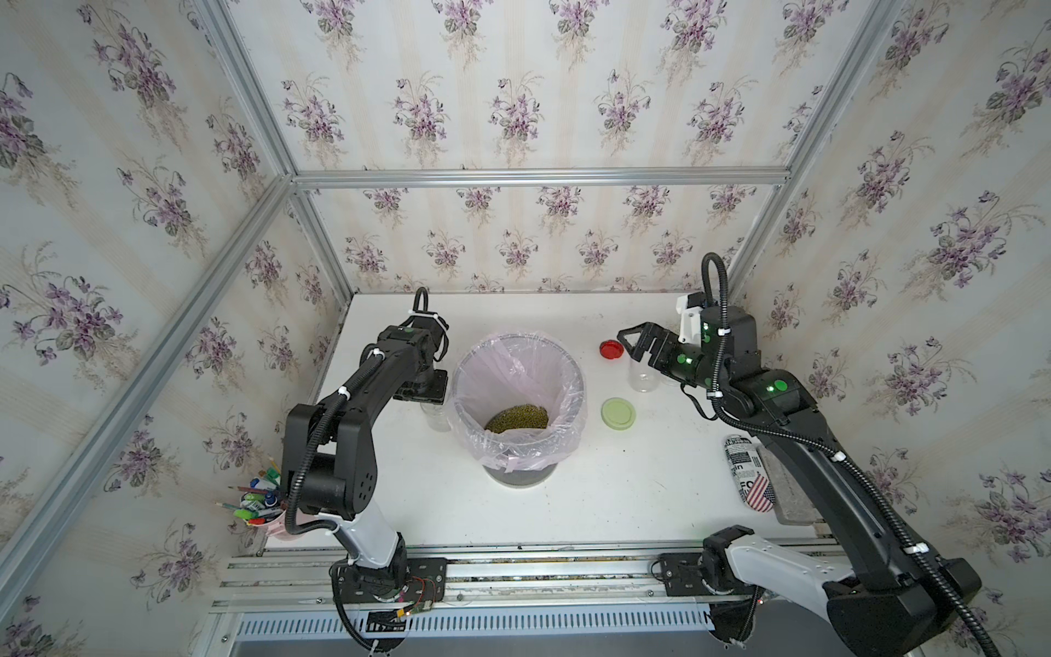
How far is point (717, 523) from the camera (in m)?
0.814
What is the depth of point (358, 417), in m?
0.474
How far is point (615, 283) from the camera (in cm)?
126.5
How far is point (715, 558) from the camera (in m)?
0.663
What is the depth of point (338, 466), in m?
0.466
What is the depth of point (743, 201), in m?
1.055
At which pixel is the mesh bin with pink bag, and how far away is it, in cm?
(518, 406), 95.2 cm
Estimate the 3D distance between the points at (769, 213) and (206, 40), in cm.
127.1
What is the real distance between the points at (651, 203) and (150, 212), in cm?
102.8
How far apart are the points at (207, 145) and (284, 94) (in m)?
0.197
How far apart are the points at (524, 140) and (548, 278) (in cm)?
42.4
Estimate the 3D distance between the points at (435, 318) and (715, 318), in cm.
47.8
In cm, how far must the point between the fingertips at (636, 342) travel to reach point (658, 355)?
10.9
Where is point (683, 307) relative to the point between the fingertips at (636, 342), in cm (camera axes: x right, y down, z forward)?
5.7, -6.0, -7.4
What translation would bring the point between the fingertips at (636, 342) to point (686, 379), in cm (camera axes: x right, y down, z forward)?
4.2, 5.4, -12.5
